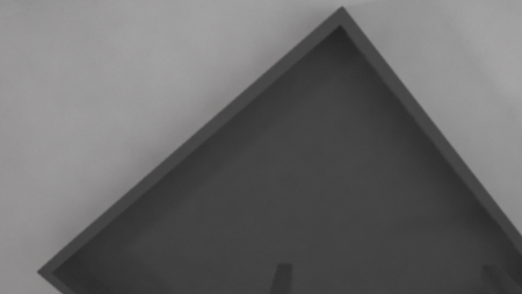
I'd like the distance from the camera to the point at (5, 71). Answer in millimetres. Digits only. 150
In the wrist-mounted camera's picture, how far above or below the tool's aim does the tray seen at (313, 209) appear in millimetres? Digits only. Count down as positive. -15
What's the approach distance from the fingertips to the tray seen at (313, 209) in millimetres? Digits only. 21
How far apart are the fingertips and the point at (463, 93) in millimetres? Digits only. 76
